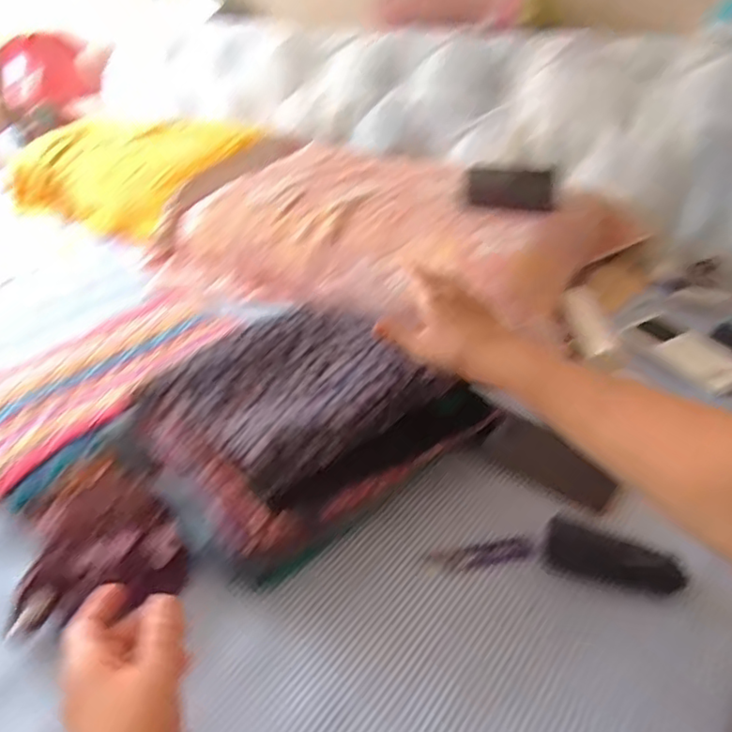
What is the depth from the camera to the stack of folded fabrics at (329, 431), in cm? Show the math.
Opposite edges: (193, 550), (441, 375)
True span across the line of sight: about 28.8 cm
Span in the image = sqrt((441 - 193)^2 + (550 - 375)^2) = 304 px
Focal length: about 610 px
Distance = focal length * true span / span in the image = 610 * 28.8 / 304 = 57.8 cm
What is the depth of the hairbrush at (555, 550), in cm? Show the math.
Opposite edges: (430, 553), (686, 585)
True span across the line of sight: about 22.3 cm
Span in the image = sqrt((686 - 430)^2 + (585 - 553)^2) = 258 px
Distance = focal length * true span / span in the image = 610 * 22.3 / 258 = 52.7 cm
